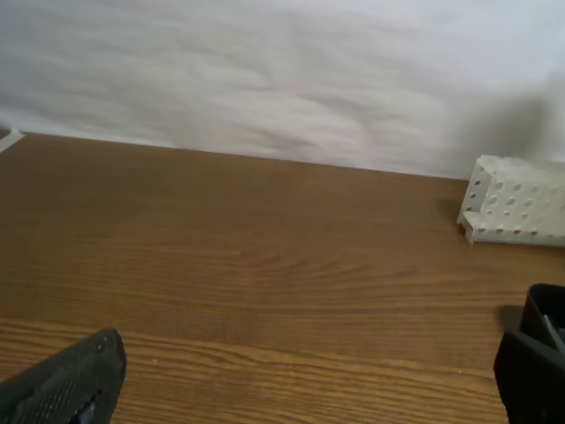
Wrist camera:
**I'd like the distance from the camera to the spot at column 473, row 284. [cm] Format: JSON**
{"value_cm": 38.5}

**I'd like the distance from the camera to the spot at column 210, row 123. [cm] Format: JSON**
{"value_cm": 61.7}

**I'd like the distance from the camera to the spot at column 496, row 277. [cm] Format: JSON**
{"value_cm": 39.6}

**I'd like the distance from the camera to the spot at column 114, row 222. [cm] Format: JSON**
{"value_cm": 45.1}

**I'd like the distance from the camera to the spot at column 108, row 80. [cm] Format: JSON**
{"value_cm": 60.5}

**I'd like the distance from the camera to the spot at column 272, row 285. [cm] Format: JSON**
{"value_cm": 37.1}

